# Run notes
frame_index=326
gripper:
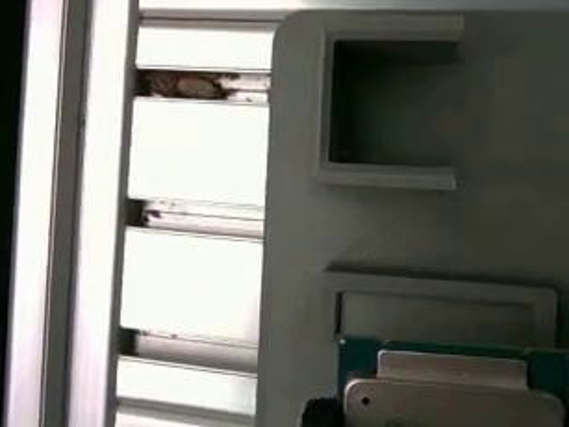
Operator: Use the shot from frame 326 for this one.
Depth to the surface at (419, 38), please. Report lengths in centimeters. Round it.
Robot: 17 centimeters
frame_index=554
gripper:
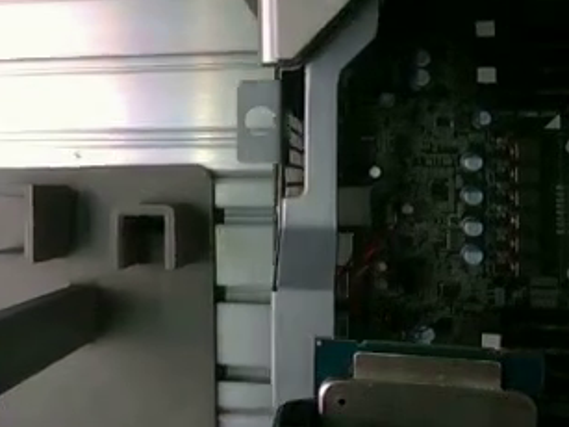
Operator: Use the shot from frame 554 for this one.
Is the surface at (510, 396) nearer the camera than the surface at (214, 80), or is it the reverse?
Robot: The surface at (510, 396)
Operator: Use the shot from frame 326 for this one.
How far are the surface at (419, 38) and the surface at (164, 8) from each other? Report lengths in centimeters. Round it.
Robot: 8 centimeters
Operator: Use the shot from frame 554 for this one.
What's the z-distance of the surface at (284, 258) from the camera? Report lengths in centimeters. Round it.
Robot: 21 centimeters
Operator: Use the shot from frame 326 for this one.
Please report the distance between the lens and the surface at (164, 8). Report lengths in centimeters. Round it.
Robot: 21 centimeters
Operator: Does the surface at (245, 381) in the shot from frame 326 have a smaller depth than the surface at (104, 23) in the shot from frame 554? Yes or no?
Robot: Yes
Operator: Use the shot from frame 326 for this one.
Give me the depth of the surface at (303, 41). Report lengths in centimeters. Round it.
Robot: 20 centimeters
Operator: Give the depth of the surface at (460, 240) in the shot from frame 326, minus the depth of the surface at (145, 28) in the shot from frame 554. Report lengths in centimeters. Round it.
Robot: -17 centimeters
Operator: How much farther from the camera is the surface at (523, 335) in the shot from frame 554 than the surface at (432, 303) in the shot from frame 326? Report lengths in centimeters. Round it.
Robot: 15 centimeters
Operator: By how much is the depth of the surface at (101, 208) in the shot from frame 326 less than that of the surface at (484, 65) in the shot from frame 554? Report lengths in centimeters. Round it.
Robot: 11 centimeters
